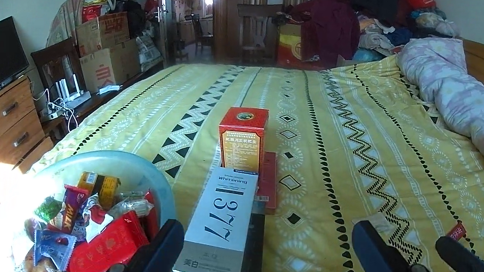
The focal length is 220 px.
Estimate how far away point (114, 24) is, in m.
1.15
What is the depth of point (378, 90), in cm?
100.3
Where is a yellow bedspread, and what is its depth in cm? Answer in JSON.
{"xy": [360, 149], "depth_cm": 59.6}
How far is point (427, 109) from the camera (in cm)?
79.4
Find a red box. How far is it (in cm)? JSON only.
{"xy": [243, 126], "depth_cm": 34.7}
